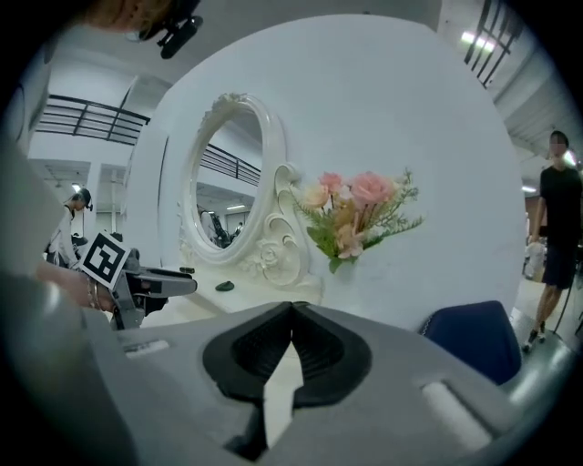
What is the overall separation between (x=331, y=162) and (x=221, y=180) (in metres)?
0.434

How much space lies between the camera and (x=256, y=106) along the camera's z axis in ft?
1.148

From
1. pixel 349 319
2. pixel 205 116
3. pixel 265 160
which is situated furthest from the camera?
pixel 205 116

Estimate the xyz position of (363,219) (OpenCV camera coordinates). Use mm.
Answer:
(91, -16, 165)

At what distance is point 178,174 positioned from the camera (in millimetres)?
654

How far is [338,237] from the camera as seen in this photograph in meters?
0.169

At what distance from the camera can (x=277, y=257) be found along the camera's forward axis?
1.089 feet

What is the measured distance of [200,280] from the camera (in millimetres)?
408

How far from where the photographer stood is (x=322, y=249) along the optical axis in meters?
0.217

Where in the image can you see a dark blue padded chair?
[474,341]

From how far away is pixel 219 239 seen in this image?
0.500m

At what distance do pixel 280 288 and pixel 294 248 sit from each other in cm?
11.8

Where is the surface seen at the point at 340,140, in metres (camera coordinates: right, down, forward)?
(0.123, -0.239, 0.309)

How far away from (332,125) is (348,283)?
0.394 meters

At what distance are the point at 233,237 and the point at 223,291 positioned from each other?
0.191 meters

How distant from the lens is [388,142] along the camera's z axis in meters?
0.262

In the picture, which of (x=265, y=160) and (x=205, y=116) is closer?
(x=265, y=160)

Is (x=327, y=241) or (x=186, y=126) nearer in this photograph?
(x=327, y=241)
